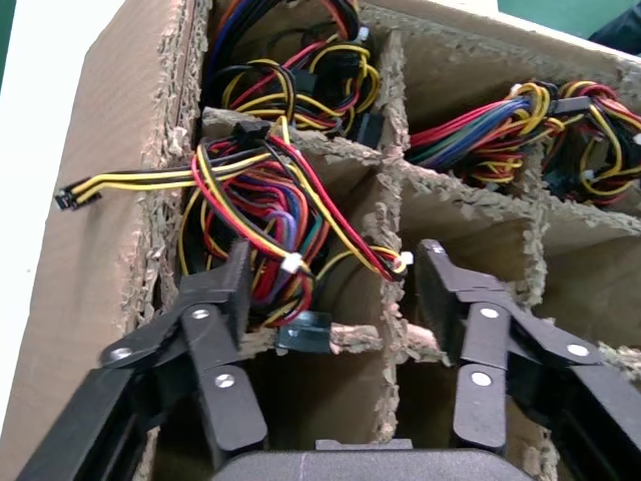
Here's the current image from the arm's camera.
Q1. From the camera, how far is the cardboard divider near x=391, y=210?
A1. 0.207 m

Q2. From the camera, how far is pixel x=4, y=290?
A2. 0.371 m

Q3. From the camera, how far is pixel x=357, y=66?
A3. 0.217 m

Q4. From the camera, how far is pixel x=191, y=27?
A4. 0.182 m

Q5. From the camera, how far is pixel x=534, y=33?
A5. 0.239 m

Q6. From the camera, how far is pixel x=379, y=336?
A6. 0.191 m

